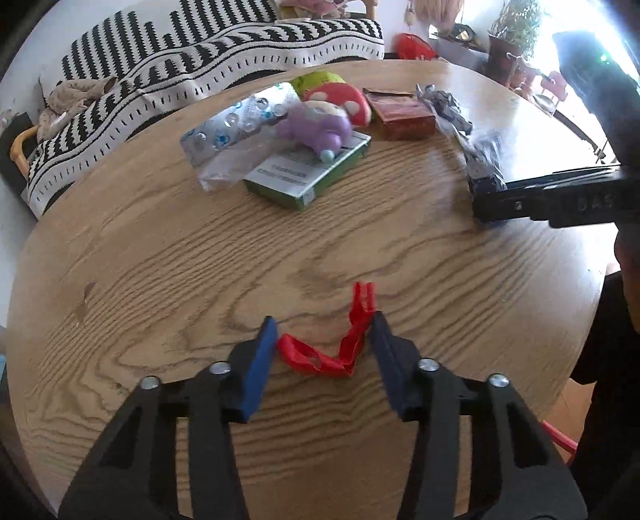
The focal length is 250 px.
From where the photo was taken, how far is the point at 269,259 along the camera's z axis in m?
0.153

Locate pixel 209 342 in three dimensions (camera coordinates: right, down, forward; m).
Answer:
(-0.065, 0.048, 0.127)

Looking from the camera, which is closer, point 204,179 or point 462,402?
point 462,402

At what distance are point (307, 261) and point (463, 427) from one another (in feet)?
0.451

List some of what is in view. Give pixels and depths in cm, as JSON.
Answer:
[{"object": "red scrap", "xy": [352, 345], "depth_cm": 11.8}, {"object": "worktop", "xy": [160, 260], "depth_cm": 15.7}]

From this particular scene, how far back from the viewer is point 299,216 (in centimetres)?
16.9

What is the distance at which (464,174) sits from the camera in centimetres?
19.0

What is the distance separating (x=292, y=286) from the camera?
14.3 centimetres

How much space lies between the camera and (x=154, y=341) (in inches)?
4.99

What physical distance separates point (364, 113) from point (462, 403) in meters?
0.192

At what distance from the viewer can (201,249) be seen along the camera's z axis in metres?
0.159

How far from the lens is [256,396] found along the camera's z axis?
0.255 ft

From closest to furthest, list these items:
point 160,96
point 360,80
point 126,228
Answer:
point 126,228
point 360,80
point 160,96

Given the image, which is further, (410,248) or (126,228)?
(126,228)

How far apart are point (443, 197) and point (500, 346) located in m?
0.120

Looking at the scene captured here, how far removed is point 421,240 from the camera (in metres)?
0.155

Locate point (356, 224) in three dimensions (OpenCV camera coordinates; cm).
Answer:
(2.4, -2.4, 16.4)

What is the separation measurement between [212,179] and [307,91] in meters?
0.110
